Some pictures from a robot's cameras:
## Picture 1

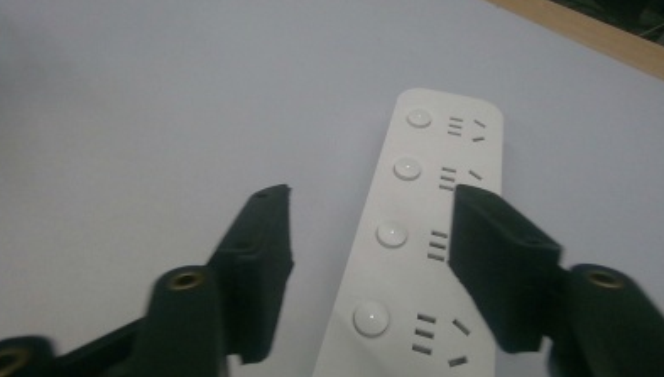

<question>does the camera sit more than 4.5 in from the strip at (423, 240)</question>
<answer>yes</answer>
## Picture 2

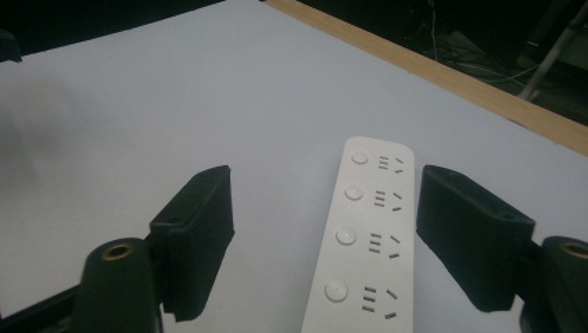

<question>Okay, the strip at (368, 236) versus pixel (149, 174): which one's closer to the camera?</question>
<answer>the strip at (368, 236)</answer>
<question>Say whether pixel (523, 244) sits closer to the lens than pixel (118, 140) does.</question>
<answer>yes</answer>
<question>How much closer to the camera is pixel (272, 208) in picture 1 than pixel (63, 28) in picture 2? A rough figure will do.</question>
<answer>16 in</answer>
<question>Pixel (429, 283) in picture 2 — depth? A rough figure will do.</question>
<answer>~9 in</answer>
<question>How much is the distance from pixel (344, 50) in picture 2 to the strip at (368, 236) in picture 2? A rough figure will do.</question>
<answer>~13 in</answer>
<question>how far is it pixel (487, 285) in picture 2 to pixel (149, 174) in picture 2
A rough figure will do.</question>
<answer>~12 in</answer>
